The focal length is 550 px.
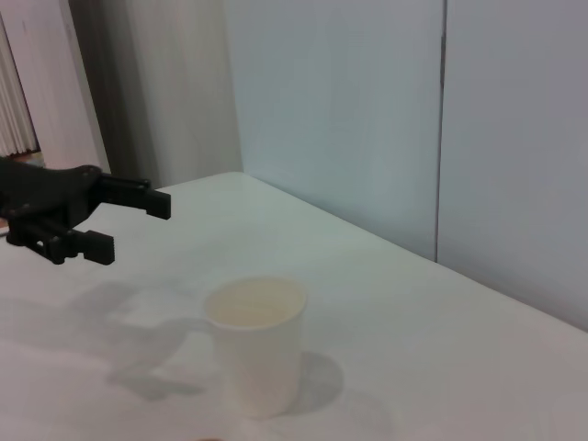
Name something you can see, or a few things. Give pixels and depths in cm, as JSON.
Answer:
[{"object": "cup", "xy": [254, 344], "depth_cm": 36.8}]

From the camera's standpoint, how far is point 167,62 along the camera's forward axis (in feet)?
3.991

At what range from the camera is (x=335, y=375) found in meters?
0.433

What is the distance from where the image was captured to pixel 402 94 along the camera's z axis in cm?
56.0

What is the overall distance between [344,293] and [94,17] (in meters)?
1.320

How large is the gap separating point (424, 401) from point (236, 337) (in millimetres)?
146

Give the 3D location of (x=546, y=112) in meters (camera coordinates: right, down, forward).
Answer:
(0.194, -0.086, 0.442)

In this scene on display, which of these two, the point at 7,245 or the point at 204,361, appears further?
the point at 7,245

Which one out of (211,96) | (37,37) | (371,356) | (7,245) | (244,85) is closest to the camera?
(371,356)

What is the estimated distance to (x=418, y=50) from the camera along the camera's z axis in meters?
0.528

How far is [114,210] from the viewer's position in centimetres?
78.1

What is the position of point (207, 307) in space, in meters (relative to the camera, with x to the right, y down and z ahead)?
(-0.065, 0.059, 0.387)

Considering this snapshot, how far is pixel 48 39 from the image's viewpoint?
1.540 m

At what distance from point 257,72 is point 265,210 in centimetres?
19.4

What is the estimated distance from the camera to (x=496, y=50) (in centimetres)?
46.1

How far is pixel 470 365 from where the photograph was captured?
17.12 inches

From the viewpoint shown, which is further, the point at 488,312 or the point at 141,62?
the point at 141,62

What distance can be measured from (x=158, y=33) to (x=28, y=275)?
2.477 feet
